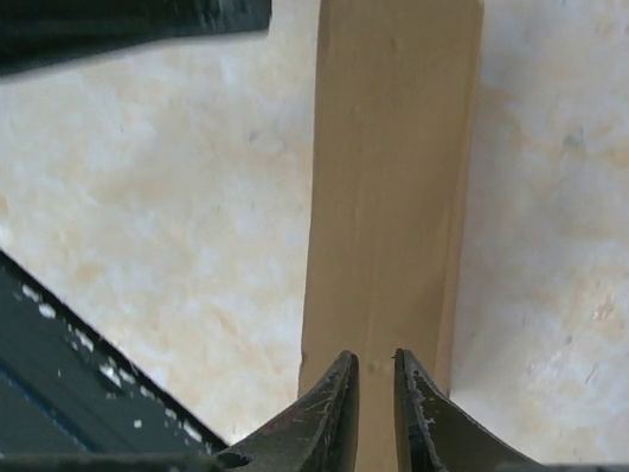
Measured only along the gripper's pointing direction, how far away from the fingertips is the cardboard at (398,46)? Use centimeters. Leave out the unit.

9.0

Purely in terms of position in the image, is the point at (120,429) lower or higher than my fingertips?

lower

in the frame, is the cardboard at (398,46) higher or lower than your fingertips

higher

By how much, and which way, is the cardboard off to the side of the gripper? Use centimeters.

right 0.7

